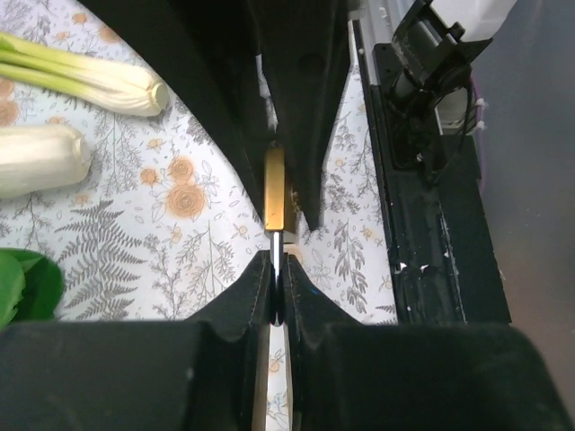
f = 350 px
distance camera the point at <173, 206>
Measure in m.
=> Roughly 0.414 metres.
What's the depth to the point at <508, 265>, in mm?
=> Roughly 417 millimetres.
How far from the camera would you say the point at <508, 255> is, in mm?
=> Roughly 421 millimetres.
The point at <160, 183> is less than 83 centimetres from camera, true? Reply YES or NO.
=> YES.
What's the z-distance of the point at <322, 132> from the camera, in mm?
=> Roughly 116 millimetres.
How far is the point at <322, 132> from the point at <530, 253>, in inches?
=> Roughly 16.9 inches.
